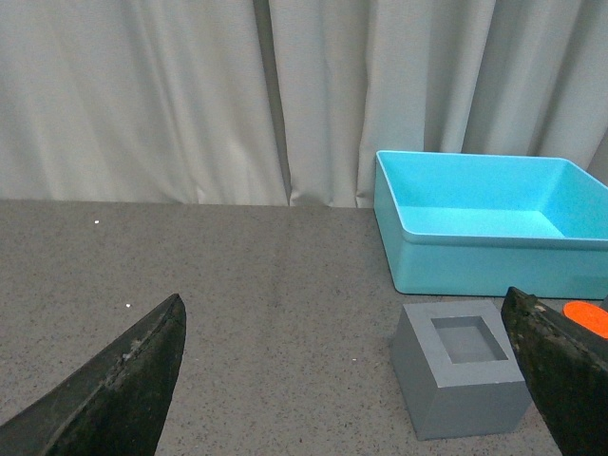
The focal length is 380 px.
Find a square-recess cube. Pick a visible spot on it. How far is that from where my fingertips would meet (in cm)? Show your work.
Where the fingertips would meet: at (341, 302), depth ~ 10.2 cm
Square-recess cube: at (461, 365), depth ~ 30.4 cm
Forward = object depth - fingertip depth = 30.4 - 10.2 = 20.2 cm
Right of the fingertips ~ 11.7 cm
Down from the fingertips ~ 8.8 cm
Total distance = sqrt(forward**2 + right**2 + down**2) = sqrt(20.2**2 + 11.7**2 + 8.8**2) = 24.9 cm
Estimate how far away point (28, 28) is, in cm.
51.8
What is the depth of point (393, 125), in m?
0.59
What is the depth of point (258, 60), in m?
0.54
